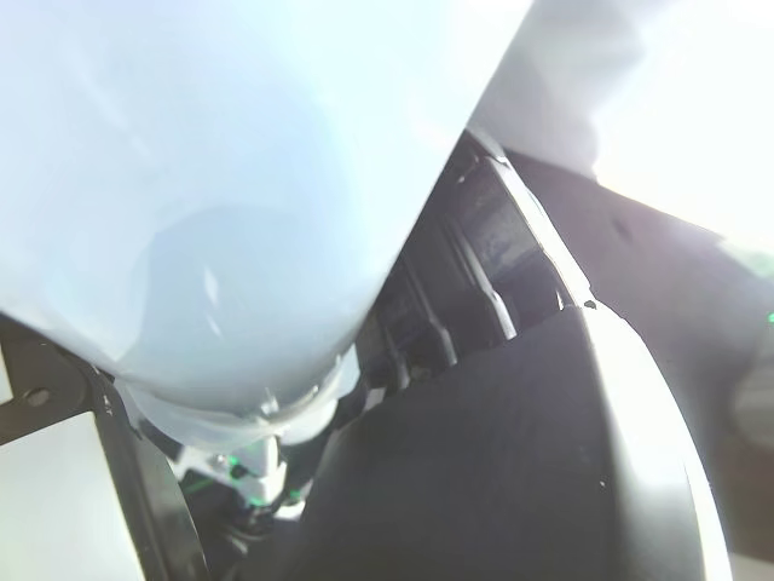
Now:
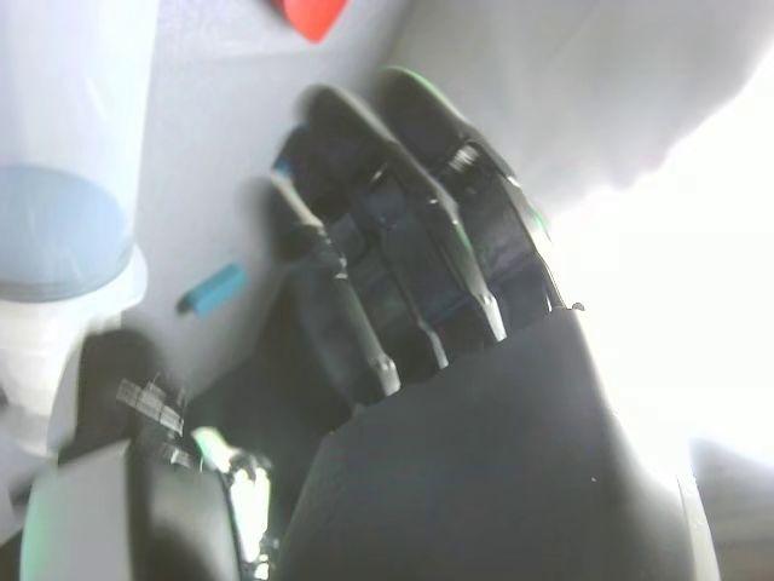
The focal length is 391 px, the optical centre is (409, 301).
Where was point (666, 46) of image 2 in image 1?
out of view
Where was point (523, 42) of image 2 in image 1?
out of view
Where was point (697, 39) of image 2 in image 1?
out of view
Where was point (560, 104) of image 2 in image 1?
out of view
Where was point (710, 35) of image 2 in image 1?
out of view
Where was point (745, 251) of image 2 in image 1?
out of view
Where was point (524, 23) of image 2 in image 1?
out of view
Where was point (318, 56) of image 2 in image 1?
out of view
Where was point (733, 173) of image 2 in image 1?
out of view
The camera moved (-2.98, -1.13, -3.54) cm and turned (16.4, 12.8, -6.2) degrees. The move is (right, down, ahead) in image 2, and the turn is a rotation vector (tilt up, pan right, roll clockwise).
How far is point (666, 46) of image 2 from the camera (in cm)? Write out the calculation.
Match in image 1: out of view, so can't triangulate
Estimated depth: about 32.5 cm
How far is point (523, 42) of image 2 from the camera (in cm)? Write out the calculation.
Match in image 1: out of view, so can't triangulate
Estimated depth: about 35.2 cm
